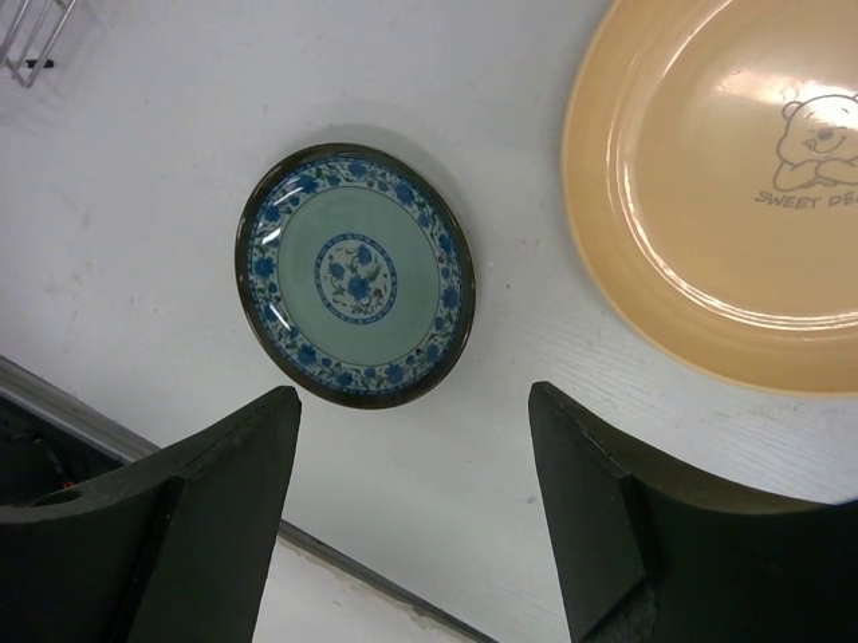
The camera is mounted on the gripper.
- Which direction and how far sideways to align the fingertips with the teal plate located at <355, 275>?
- left 0.037 m
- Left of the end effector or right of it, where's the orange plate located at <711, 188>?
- right
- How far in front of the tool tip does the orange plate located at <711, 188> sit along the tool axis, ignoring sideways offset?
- ~0.107 m
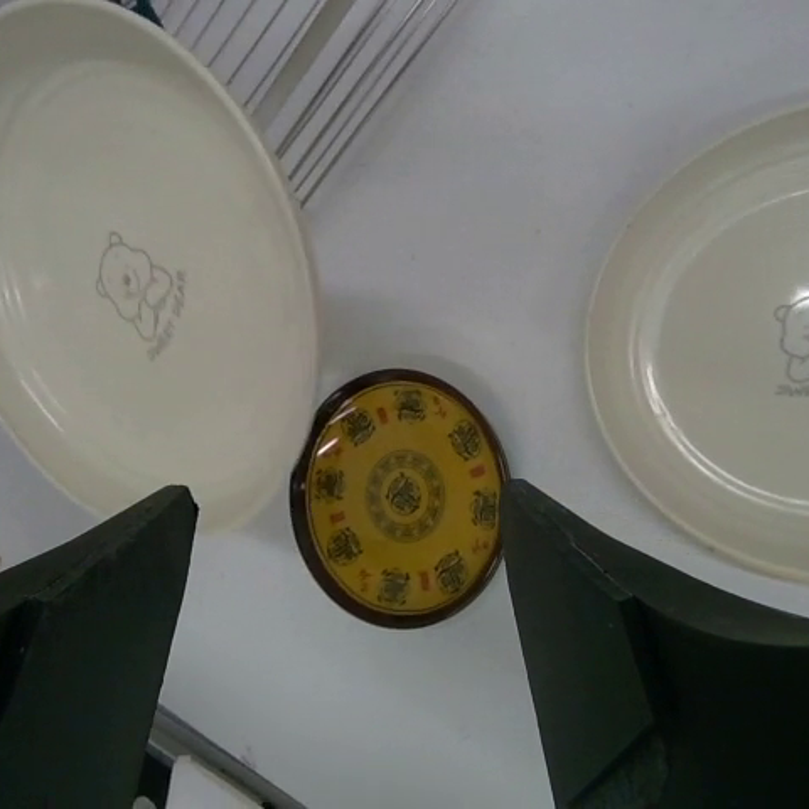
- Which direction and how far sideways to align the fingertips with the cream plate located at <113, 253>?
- left 0.097 m
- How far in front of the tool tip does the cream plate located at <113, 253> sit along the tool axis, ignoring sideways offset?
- ~0.139 m
